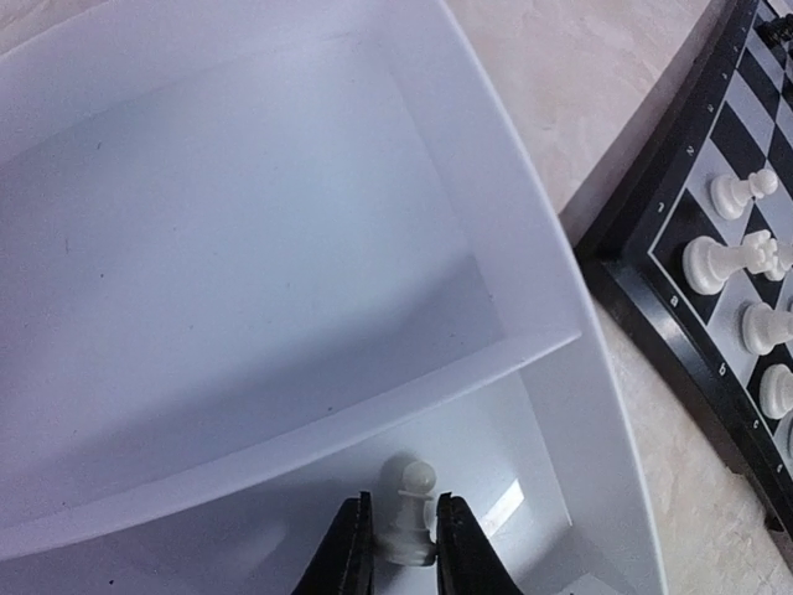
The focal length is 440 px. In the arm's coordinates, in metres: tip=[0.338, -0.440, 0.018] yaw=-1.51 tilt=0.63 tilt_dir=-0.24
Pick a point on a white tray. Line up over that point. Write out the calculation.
White tray: pixel (288, 269)
Going straight down, the gripper lands at: (403, 514)
Offset right in the picture ≈ -0.025 m
Offset up in the picture ≈ 0.059 m
Picture right, in the arm's axes = (cos(yaw), sin(yaw)) = (cos(-1.51), sin(-1.51)) = (0.061, -0.998)
Picture up, in the arm's axes = (-sin(yaw), cos(yaw)) = (0.998, 0.061)
Move = offset right · picture right + offset up · picture up = -0.025 · (0.061, -0.998) + 0.059 · (0.998, 0.061) = (0.057, 0.029) m
Target = tip + move = (0.338, -0.440) + (0.057, 0.029) = (0.395, -0.411) m
Length of the move = √(0.057² + 0.029²) = 0.064 m
Lined up already (within 0.02 m)? 0.064 ≥ 0.02, so no
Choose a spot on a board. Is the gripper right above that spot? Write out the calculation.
Board: pixel (727, 123)
Going straight down, the gripper lands at: (403, 514)
Offset right in the picture ≈ 0.132 m
Offset up in the picture ≈ 0.120 m
Picture right, in the arm's axes = (cos(yaw), sin(yaw)) = (cos(-1.51), sin(-1.51)) = (0.061, -0.998)
Picture up, in the arm's axes = (-sin(yaw), cos(yaw)) = (0.998, 0.061)
Move = offset right · picture right + offset up · picture up = 0.132 · (0.061, -0.998) + 0.120 · (0.998, 0.061) = (0.128, -0.124) m
Target = tip + move = (0.338, -0.440) + (0.128, -0.124) = (0.466, -0.564) m
Length of the move = √(0.128² + (-0.124)²) = 0.178 m
Lined up (within 0.02 m)? 0.178 ≥ 0.02, so no
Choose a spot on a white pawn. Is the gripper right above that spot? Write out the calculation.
White pawn: pixel (731, 192)
Going straight down, the gripper lands at: (403, 514)
Offset right in the picture ≈ 0.109 m
Offset up in the picture ≈ 0.085 m
Picture right, in the arm's axes = (cos(yaw), sin(yaw)) = (cos(-1.51), sin(-1.51)) = (0.061, -0.998)
Picture up, in the arm's axes = (-sin(yaw), cos(yaw)) = (0.998, 0.061)
Move = offset right · picture right + offset up · picture up = 0.109 · (0.061, -0.998) + 0.085 · (0.998, 0.061) = (0.091, -0.104) m
Target = tip + move = (0.338, -0.440) + (0.091, -0.104) = (0.429, -0.544) m
Length of the move = √(0.091² + (-0.104)²) = 0.138 m
Lined up (within 0.02 m)? 0.138 ≥ 0.02, so no
